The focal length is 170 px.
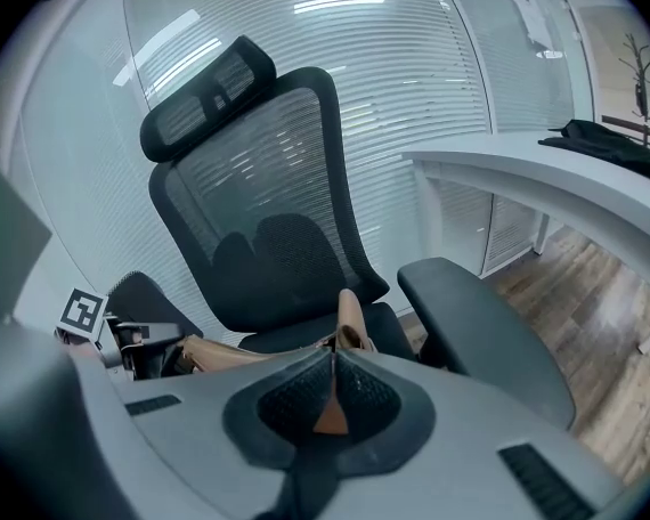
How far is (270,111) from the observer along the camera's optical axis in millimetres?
275

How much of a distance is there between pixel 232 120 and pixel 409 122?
480 mm

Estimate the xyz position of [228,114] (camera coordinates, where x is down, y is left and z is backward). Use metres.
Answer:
(-0.315, 0.212, -0.281)

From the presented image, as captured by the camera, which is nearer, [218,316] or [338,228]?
[338,228]

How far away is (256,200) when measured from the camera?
1.115ft

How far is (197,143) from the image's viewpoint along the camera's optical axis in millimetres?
313

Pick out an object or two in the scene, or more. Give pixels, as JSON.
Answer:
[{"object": "bag", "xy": [233, 356]}]

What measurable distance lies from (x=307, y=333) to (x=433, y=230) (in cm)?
50.9

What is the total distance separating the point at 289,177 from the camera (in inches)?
12.48

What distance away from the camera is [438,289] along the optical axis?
16.9cm

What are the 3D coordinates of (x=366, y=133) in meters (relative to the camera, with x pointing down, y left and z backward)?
(-0.360, -0.116, -0.417)

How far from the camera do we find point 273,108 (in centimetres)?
27.3

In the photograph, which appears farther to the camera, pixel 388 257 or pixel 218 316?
pixel 388 257

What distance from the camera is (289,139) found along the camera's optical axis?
292 mm

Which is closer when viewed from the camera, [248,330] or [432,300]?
[432,300]

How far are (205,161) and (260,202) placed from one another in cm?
18.3

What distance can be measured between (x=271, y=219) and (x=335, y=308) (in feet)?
0.907

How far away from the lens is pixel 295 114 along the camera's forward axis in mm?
272
